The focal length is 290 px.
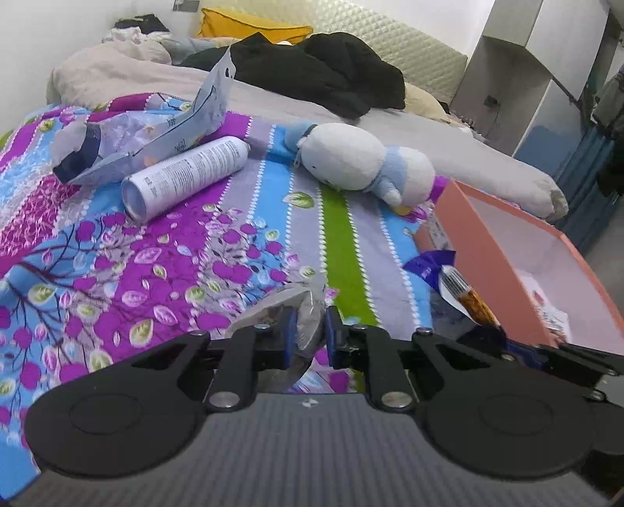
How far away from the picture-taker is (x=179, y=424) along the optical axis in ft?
0.155

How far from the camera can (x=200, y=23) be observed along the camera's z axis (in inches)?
48.67

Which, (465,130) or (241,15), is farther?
(241,15)

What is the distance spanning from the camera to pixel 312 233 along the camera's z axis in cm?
37.7

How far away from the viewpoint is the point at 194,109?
33.3 cm

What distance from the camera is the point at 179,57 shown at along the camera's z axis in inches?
28.33

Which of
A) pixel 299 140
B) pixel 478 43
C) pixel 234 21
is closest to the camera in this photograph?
pixel 299 140

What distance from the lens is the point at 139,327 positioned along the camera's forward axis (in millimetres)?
204

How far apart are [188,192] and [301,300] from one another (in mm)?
270

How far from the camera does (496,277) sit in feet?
0.840

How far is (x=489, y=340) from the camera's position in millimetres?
150

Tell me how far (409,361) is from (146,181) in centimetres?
30.8

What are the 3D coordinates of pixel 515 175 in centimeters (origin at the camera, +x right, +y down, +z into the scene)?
(71.0, -24.1, 81.2)

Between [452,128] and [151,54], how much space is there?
1045mm

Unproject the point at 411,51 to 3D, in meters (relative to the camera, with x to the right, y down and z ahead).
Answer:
(0.654, -1.265, 1.528)

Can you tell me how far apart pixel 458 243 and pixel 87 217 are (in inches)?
17.58

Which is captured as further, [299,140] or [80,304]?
[299,140]

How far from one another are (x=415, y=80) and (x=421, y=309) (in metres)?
1.868

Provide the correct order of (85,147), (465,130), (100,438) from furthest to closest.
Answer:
(465,130)
(85,147)
(100,438)

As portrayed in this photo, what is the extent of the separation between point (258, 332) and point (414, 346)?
0.055m

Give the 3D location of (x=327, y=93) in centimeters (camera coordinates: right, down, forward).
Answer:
(4.1, -38.2, 67.1)

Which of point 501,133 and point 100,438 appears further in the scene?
point 501,133

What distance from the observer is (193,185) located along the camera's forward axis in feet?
1.116
